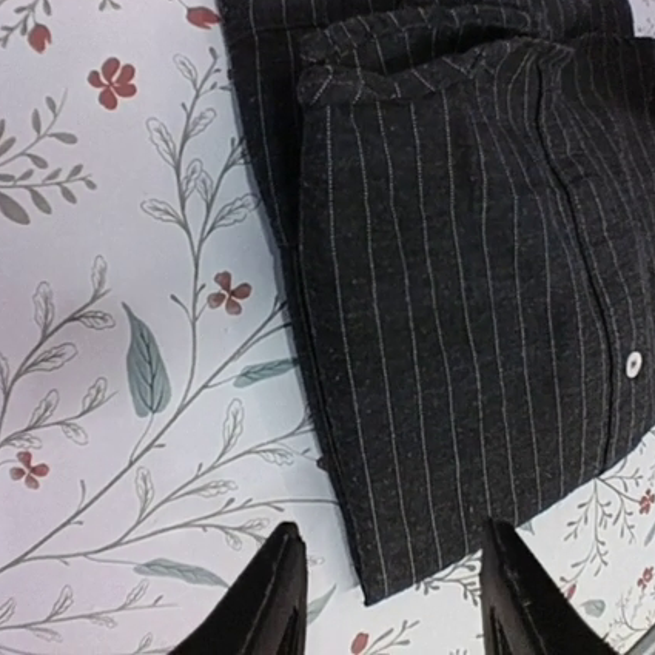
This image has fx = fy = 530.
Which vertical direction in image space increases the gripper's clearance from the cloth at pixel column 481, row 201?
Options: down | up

down

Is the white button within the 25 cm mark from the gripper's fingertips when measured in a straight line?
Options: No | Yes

Yes

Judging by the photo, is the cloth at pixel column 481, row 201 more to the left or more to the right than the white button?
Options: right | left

left

